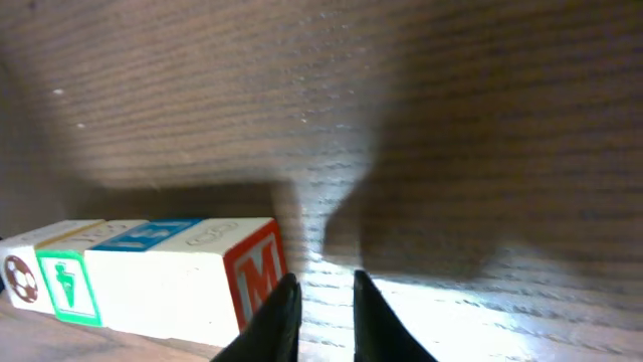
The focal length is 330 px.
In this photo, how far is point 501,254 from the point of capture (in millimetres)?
87

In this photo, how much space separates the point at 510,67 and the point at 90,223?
0.544 ft

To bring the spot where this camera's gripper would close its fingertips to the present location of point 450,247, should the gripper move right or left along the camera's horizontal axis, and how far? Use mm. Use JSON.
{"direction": "right", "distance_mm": 37}

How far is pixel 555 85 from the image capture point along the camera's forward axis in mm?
74

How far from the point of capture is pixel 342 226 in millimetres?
103

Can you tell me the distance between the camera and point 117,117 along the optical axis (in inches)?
5.10

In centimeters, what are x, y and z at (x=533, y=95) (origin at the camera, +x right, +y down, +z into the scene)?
(5.1, -2.0, 7.6)

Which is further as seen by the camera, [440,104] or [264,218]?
[264,218]

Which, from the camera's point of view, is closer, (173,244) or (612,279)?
(612,279)

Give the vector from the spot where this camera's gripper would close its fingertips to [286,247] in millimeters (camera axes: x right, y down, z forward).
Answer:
(-11, -11, 18)

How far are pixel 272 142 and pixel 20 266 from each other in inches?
4.47

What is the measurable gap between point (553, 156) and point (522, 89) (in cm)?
1.7

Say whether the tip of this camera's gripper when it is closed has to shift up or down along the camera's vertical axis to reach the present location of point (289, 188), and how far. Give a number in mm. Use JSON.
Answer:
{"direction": "up", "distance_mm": 32}

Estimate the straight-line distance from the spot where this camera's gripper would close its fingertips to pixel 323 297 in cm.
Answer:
1.8

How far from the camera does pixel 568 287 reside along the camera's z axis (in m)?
0.082

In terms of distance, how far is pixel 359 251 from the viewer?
0.103 meters

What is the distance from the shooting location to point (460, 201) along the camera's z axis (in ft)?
0.287

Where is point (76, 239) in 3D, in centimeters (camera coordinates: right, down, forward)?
(-9.2, 2.3, 12.3)

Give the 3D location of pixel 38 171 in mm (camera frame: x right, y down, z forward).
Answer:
(-138, -4, 158)

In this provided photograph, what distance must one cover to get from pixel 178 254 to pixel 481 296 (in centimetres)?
8.7

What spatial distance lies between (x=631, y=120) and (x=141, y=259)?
0.130 metres

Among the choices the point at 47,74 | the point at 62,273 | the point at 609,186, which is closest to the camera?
the point at 609,186

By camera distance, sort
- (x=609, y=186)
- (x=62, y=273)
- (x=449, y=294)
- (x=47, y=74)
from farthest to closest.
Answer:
1. (x=47, y=74)
2. (x=62, y=273)
3. (x=449, y=294)
4. (x=609, y=186)

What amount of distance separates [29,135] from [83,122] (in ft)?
0.137

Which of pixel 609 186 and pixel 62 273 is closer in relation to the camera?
pixel 609 186

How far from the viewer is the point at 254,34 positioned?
3.89 inches

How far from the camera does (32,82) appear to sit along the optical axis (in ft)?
0.474
